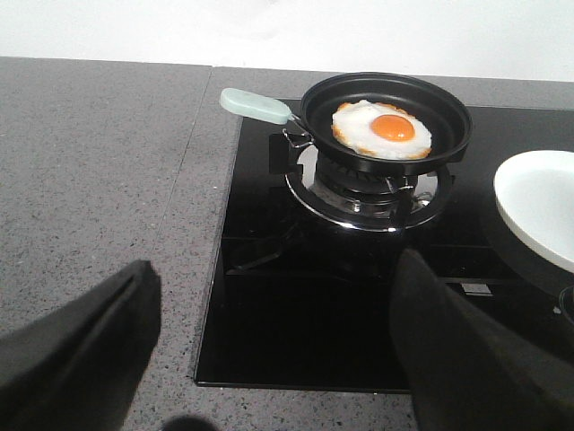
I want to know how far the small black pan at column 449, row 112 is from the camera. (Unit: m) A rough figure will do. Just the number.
0.44

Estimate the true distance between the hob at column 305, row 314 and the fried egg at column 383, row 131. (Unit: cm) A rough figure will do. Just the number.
19

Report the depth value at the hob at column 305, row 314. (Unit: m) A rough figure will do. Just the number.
0.35

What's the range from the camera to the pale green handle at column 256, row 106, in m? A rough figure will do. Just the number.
0.38

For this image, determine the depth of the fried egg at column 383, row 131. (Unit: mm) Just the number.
420

